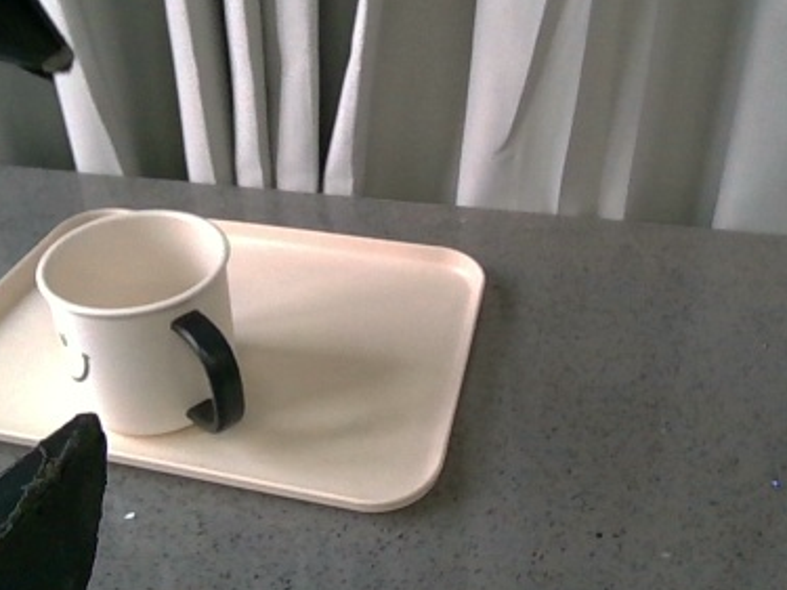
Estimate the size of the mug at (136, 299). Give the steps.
Actual span ~ 11.9 cm
Opposite edges: (128, 212), (149, 433)
Span in the image = sqrt((149 - 128)**2 + (433 - 212)**2) = 222 px
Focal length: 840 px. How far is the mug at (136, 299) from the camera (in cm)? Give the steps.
Depth = focal length * actual span / span in the image = 840 * 11.9 / 222 = 45.0 cm
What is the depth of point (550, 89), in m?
0.557
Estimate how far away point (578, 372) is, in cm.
47.6
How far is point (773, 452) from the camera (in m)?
0.423
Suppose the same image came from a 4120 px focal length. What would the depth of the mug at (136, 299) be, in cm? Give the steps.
Depth = focal length * actual span / span in the image = 4120 * 11.9 / 222 = 220.8 cm
